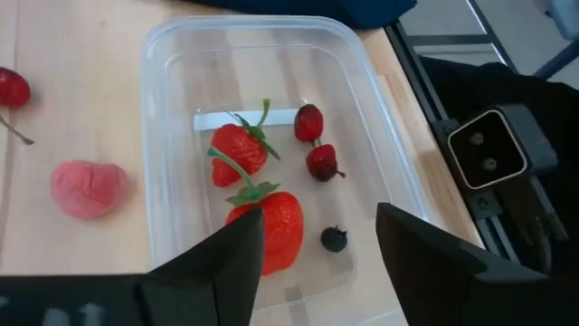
Q1. Is the pixel column number of the red cherry at pixel x=11, y=88 higher than that of the image's centre column?
A1. No.

Q2. Placing a thin print of this photo face up on a lightbox and looking down, which side would the red cherry at pixel x=11, y=88 appear on: left or right?
A2. Left.

